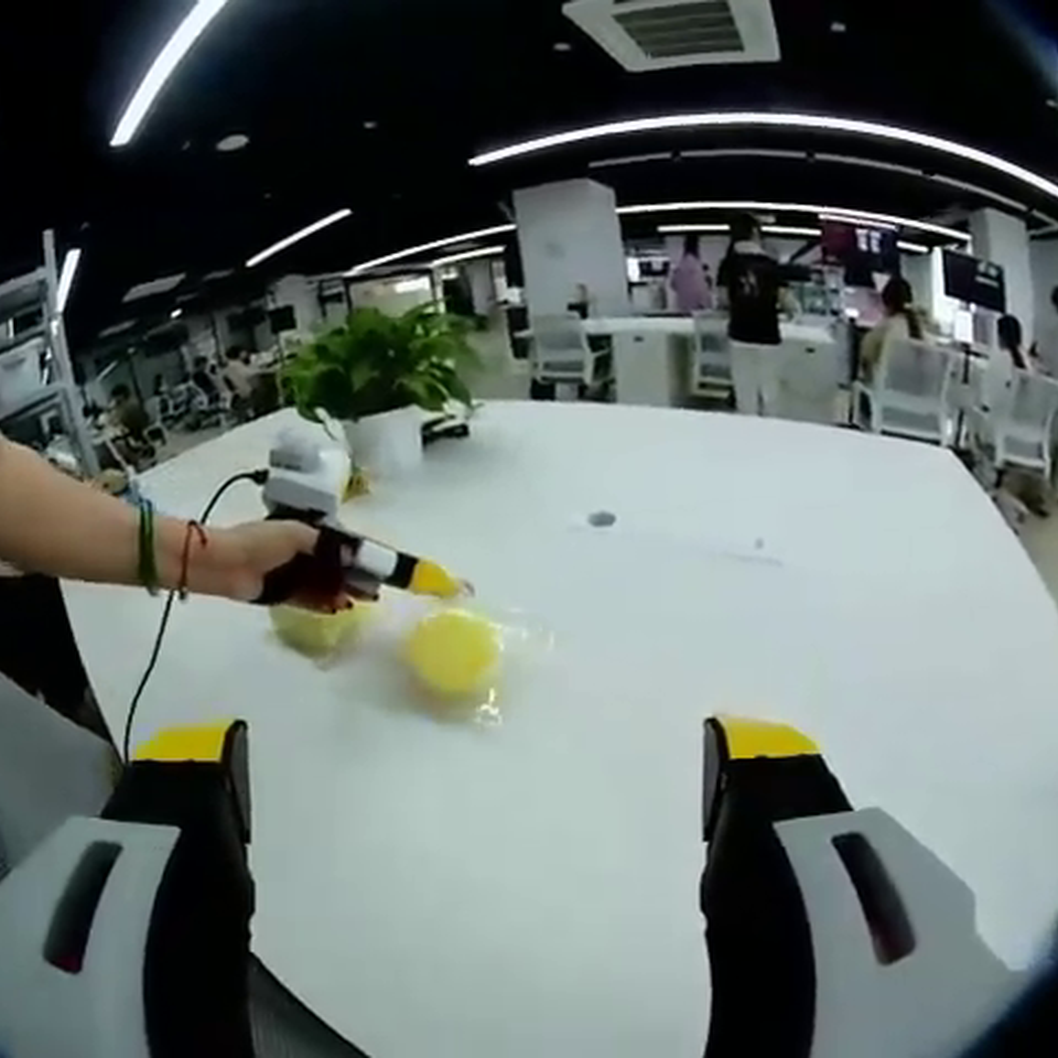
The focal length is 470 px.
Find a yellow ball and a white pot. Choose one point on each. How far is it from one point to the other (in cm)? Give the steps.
Yellow ball: at (455, 644), depth ≈ 36.8 cm
White pot: at (386, 441), depth ≈ 83.2 cm
Difference across the image ≈ 28.5 cm
Depth difference = 83.2 − 36.8 = 46.4 cm
Distance = √(difference across the image² + depth difference²) = √(28.5² + 46.4²) = 54.5 cm
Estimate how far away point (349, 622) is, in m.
0.476
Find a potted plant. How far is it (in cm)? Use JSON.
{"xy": [375, 369], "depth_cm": 76.2}
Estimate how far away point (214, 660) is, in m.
0.455
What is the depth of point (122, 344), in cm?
430.2
